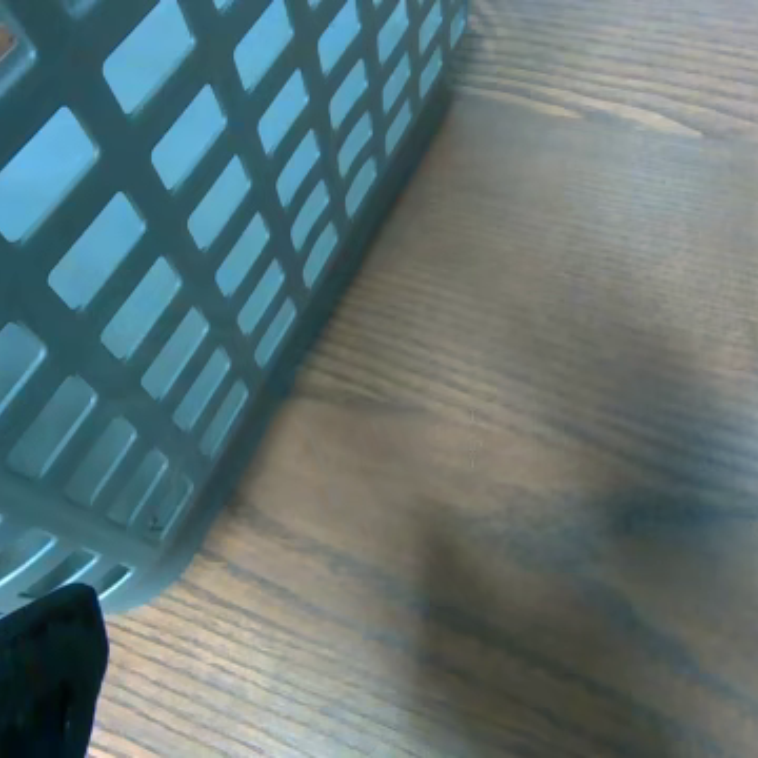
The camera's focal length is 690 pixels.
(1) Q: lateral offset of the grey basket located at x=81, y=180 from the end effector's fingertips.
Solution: 70 mm to the left
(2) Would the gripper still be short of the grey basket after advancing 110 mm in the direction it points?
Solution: no
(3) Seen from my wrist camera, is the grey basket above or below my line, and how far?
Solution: 48 mm up
